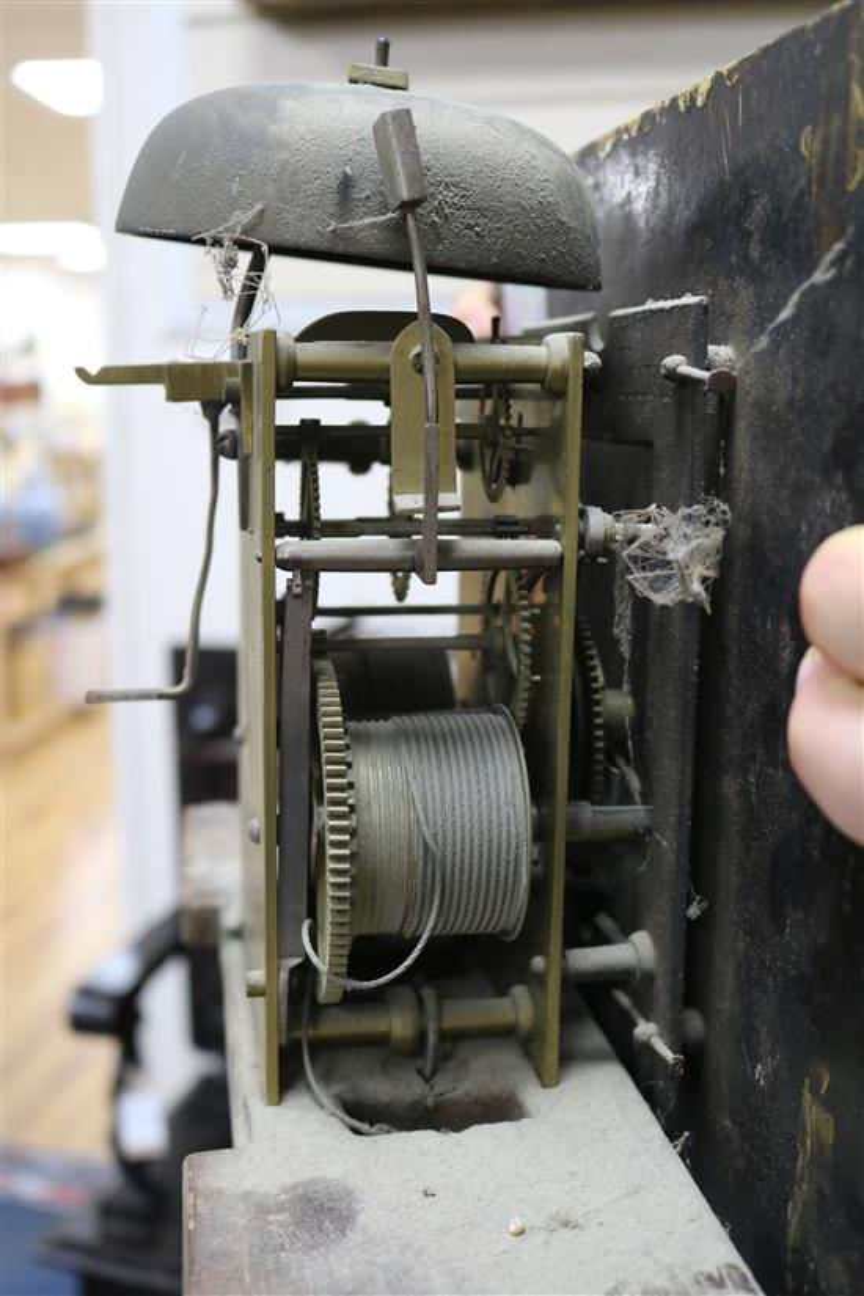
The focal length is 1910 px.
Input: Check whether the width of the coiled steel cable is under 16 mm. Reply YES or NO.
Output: NO
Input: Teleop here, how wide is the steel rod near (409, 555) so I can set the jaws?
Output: 6 mm
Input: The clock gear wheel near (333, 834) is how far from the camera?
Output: 399 mm
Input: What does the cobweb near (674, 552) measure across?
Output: 27 mm
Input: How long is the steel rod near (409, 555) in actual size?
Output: 59 mm
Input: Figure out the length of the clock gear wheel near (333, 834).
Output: 72 mm
